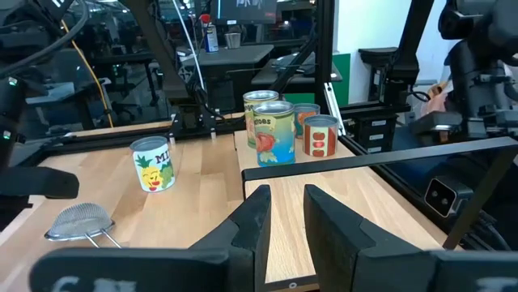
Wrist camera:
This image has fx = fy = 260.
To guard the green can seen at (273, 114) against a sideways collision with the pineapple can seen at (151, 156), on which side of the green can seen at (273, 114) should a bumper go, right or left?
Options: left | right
left

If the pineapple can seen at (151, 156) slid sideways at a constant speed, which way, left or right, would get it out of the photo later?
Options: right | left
right

